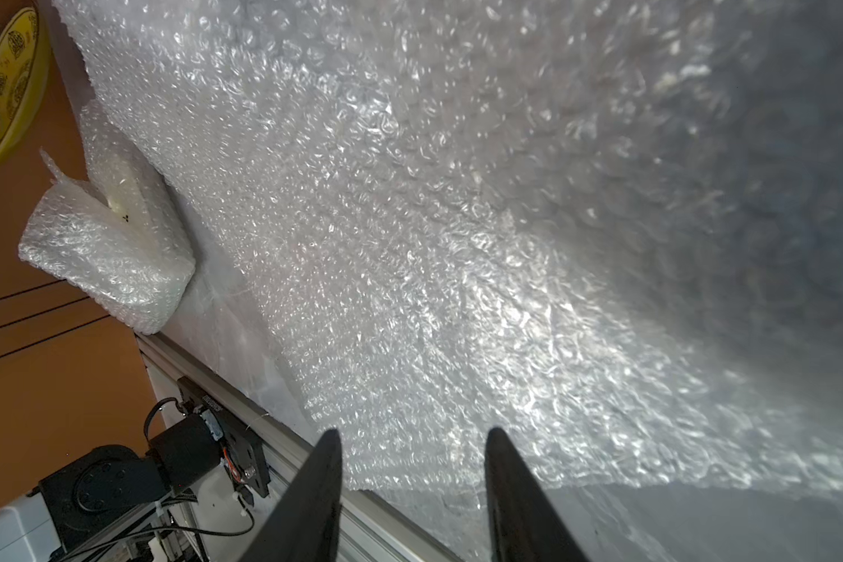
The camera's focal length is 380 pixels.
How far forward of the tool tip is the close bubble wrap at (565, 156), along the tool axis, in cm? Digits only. 5.0
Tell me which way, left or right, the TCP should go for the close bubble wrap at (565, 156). right
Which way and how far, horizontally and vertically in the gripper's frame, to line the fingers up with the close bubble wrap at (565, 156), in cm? 4.5 right / 5.7 up
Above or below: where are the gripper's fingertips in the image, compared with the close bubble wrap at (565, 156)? below
